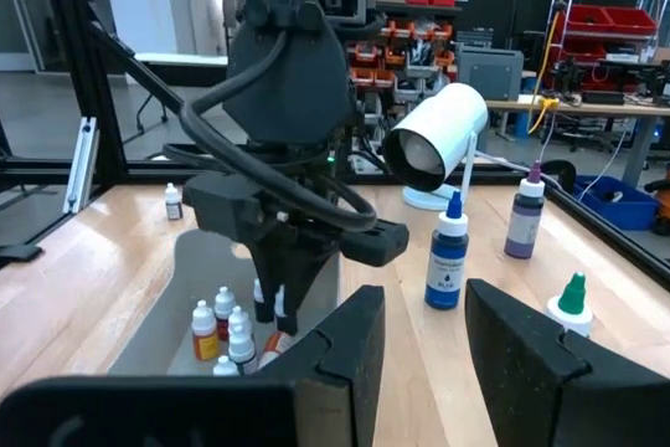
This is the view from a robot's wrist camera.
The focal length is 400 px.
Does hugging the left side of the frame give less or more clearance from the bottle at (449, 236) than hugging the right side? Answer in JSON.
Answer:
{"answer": "more"}
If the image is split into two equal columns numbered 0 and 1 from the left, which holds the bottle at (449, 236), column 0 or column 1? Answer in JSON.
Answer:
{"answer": "column 1"}
